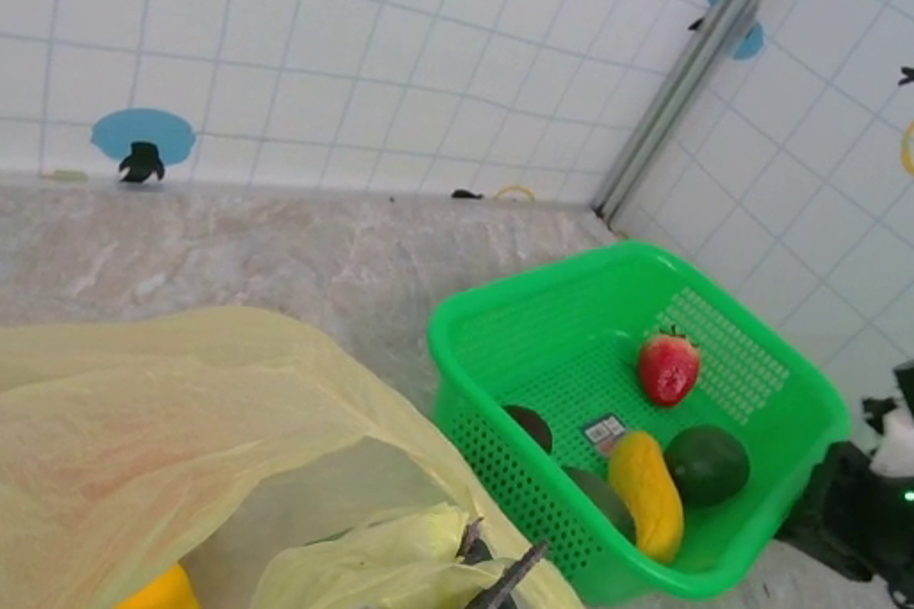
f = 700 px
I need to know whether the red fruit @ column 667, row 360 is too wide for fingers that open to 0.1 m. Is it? no
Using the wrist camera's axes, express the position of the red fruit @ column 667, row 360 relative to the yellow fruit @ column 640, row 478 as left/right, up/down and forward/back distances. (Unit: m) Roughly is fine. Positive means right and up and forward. (0.06, 0.09, 0.13)
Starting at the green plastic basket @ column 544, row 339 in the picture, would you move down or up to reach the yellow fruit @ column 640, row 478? down
